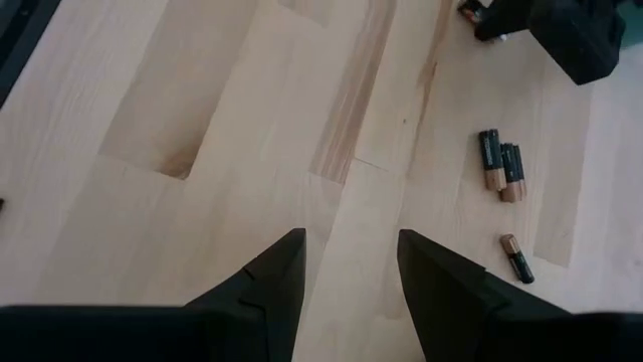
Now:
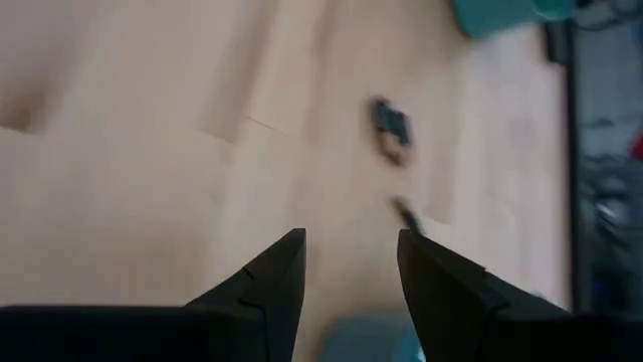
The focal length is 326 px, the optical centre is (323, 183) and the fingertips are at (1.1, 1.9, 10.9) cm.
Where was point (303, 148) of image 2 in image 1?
[404, 182]
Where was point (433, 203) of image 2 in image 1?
[546, 243]
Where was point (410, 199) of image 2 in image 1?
[518, 238]
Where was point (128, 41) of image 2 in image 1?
[256, 95]
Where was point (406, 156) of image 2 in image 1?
[513, 190]
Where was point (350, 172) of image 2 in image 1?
[452, 208]
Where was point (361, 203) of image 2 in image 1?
[463, 241]
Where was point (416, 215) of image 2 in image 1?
[523, 255]
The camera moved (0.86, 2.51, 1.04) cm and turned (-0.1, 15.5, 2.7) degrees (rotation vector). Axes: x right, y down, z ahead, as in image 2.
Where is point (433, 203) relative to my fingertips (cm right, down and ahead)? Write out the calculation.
Match in image 1: (546, 243)
Lens distortion: small
Corrected for the turn = (546, 243) rotated by (0.1, -15.5, -2.7) degrees = (437, 227)
Parallax in y = 227 - 203 = 24 px
Pixels from centre = 227 - 183 = 44 px
Depth = (focal length * move down - pixels from centre * move ahead) / parallax = (326 * 2.51 - 44 * 1.04) / 24 = (818.26 - 45.76) / 24 = 772.5 / 24 = 32.2 cm
Right of the camera = (x - centre x) * depth / focal length = (433 - 323) * 32.2 / 326 = 10.9 cm
Down from the camera = (y - centre y) * depth / focal length = (203 - 183) * 32.2 / 326 = 2.0 cm
Offset = (right, down, depth) - fingertips = (10.9, 2.0, 32.2) - (1.1, 1.9, 10.9) = (9.8, 0.1, 21.3) cm
If I closed now, would that point be between the fingertips? no
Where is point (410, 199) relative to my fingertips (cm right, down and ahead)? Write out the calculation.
Match in image 1: (518, 238)
Lens distortion: small
Corrected for the turn = (518, 238) rotated by (0.1, -15.5, -2.7) degrees = (415, 225)
Parallax in y = 225 - 199 = 26 px
Pixels from centre = 225 - 183 = 42 px
Depth = (focal length * move down - pixels from centre * move ahead) / parallax = (326 * 2.51 - 42 * 1.04) / 26 = (818.26 - 43.68) / 26 = 774.58 / 26 = 29.8 cm
Right of the camera = (x - centre x) * depth / focal length = (410 - 323) * 29.8 / 326 = 8.0 cm
Down from the camera = (y - centre y) * depth / focal length = (199 - 183) * 29.8 / 326 = 1.5 cm
Offset = (right, down, depth) - fingertips = (8.0, 1.5, 29.8) - (1.1, 1.9, 10.9) = (6.9, -0.4, 18.9) cm
If I closed now, would that point be between the fingertips? no
